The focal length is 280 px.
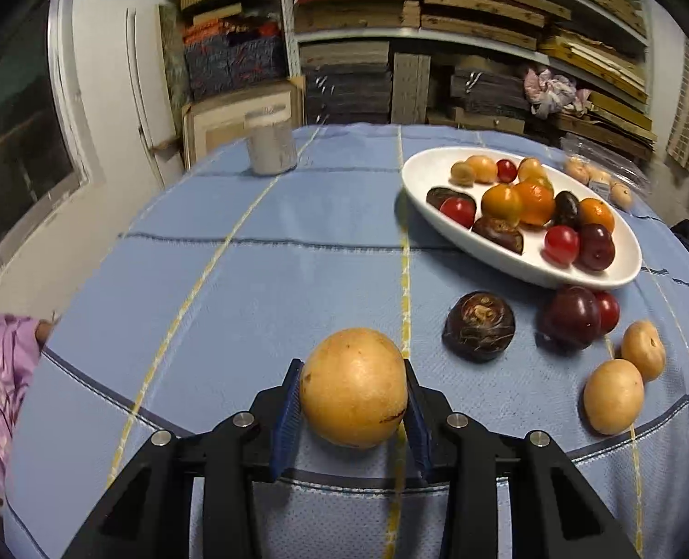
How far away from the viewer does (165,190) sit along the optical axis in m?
0.346

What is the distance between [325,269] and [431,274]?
7.7cm

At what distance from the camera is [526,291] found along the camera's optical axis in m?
0.177

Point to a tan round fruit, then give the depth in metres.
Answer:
(353,388), 0.084 metres

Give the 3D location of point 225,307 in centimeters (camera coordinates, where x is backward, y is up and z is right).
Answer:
(-18.6, -1.9, -8.4)

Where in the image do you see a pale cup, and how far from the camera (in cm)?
(272, 147), 32.6 cm

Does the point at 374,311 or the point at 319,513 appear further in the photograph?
the point at 374,311

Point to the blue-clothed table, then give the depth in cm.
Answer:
[258,267], 21.5 cm

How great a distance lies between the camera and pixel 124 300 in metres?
0.193

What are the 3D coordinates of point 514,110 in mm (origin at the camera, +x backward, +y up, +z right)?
(-960, 798, 774)

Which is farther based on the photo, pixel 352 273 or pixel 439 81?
pixel 439 81

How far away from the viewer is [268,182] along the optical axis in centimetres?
33.7

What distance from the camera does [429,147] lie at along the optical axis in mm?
412

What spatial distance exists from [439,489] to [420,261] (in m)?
0.155

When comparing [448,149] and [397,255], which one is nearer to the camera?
[397,255]

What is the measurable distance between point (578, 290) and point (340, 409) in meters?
0.152

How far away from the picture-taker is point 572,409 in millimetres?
110

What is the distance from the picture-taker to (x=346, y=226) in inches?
9.69

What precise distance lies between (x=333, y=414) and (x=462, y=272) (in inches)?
5.96

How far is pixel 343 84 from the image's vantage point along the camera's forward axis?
1061mm
